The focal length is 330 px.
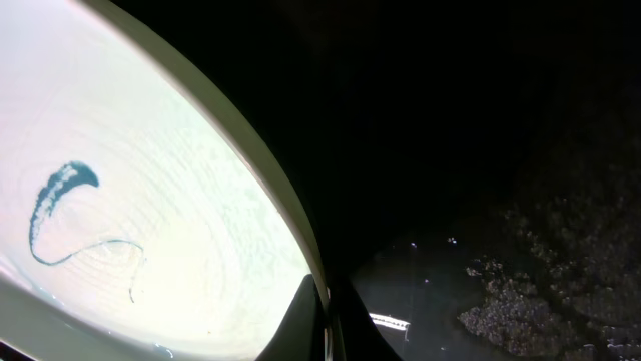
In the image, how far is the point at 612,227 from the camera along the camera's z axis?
0.265ft

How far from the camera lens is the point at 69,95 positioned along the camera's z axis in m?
0.098

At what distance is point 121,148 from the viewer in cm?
10.3

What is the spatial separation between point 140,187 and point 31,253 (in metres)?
0.085

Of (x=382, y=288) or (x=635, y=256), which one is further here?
(x=382, y=288)

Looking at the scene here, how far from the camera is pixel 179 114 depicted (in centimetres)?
9.1

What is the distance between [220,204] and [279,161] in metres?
0.025

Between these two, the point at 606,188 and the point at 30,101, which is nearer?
the point at 606,188

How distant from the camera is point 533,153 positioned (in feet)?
0.249

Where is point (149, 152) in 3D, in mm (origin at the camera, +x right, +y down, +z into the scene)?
(-52, -8, 101)

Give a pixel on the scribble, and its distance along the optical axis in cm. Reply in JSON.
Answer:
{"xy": [82, 173], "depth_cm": 11.3}

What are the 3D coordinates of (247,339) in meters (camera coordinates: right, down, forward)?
(-0.029, 0.067, 0.135)

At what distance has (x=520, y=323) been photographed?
0.350 ft

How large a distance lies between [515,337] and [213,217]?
11.0cm

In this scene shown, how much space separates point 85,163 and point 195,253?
4.8cm

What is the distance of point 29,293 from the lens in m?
0.162

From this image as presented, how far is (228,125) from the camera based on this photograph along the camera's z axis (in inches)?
3.47
